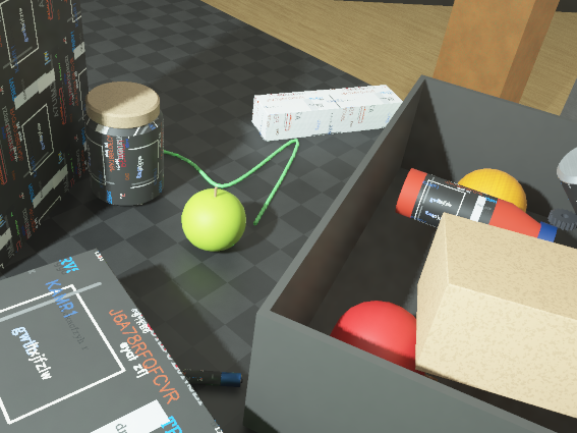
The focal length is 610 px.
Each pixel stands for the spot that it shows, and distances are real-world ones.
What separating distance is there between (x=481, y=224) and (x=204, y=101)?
1.510ft

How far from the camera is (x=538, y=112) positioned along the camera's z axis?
62.5cm

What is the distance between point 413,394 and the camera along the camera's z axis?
13.64 inches

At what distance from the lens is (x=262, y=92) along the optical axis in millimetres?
842

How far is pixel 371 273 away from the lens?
0.577 metres

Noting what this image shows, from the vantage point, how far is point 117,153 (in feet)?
1.867

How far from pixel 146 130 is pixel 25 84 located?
110 mm

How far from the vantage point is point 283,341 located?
370 millimetres

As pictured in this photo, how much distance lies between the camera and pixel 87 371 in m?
0.390

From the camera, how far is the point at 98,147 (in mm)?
570

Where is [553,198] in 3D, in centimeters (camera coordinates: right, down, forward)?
(29.2, -2.0, 66.8)

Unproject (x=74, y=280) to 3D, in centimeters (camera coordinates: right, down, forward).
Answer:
(-15.8, 4.7, 45.0)

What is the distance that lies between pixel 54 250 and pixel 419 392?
0.365m

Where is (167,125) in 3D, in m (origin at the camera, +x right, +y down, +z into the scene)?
(-0.148, -0.111, 0.745)

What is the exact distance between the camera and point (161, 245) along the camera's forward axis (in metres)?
0.578

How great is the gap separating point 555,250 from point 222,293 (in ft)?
0.901
